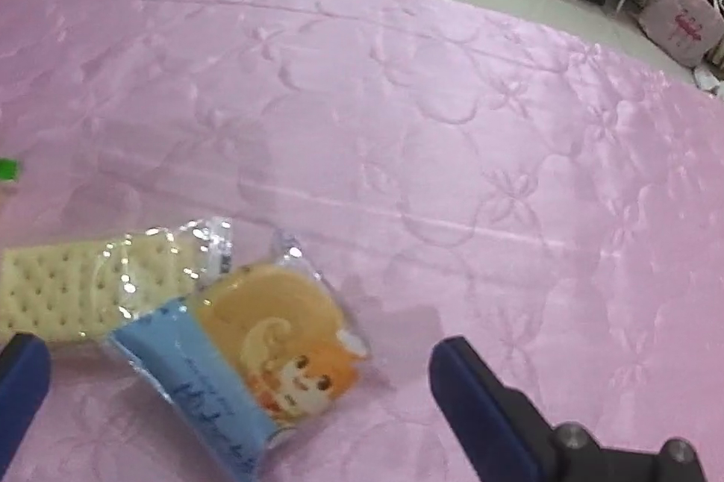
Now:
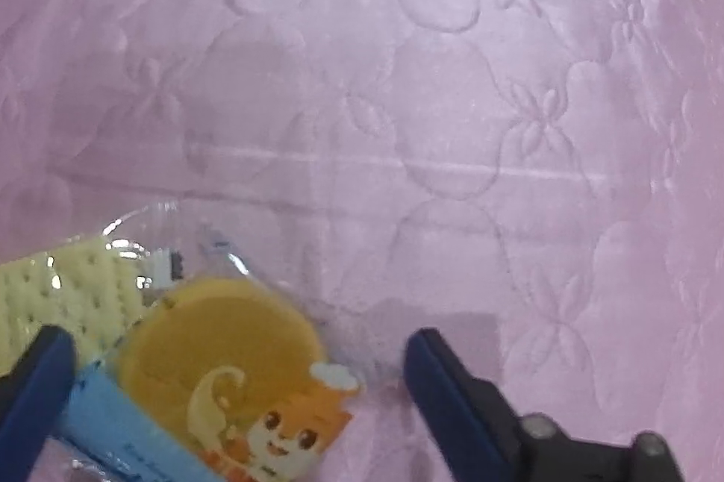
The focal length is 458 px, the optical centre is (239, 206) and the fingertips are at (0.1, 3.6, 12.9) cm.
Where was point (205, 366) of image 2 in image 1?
[263, 315]
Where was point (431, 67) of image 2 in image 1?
[432, 149]
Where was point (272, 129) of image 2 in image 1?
[306, 178]
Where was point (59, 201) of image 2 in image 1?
[130, 204]
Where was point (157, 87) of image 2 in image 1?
[220, 132]
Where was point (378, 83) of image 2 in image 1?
[391, 156]
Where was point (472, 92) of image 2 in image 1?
[462, 171]
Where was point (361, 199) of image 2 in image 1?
[367, 237]
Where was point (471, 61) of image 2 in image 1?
[464, 147]
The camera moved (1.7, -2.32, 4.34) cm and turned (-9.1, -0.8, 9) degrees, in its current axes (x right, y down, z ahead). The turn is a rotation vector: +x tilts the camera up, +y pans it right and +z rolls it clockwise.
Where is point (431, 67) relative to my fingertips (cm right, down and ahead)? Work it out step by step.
Match in image 1: (432, 149)
Lens distortion: too large to triangulate
Depth ≈ 15.6 cm
Right of the camera ≈ 7.2 cm
Down from the camera ≈ -5.2 cm
From the fingertips = (right, down, depth) - fingertips = (7.2, -5.2, 15.6) - (0.1, 3.6, 12.9) = (7.1, -8.8, 2.7) cm
Between the fingers? no
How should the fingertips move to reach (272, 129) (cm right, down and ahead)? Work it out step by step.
Match in image 1: (306, 178)
Lens distortion: small
Corrected for the turn = (306, 178) rotated by (9.1, 0.8, -9) degrees = (303, 93)
Shift in y = 93 - 129 = -36 px
Pixels from centre = 93 - 206 = -113 px
Depth = (focal length × move down - pixels from centre × move ahead) / shift = (458 × (-2.32) - (-113) × 4.34) / (-36) = (-1062.56 - (-490.42)) / (-36) = -572.14 / (-36) = 15.9 cm
Right of the camera = (x - centre x) × depth / focal length = (272 - 239) × 15.9 / 458 = 1.1 cm
Down from the camera = (y - centre y) × depth / focal length = (129 - 206) × 15.9 / 458 = -2.7 cm
From the fingertips = (right, down, depth) - fingertips = (1.1, -2.7, 15.9) - (0.1, 3.6, 12.9) = (1.0, -6.3, 3.0) cm
Between the fingers? no
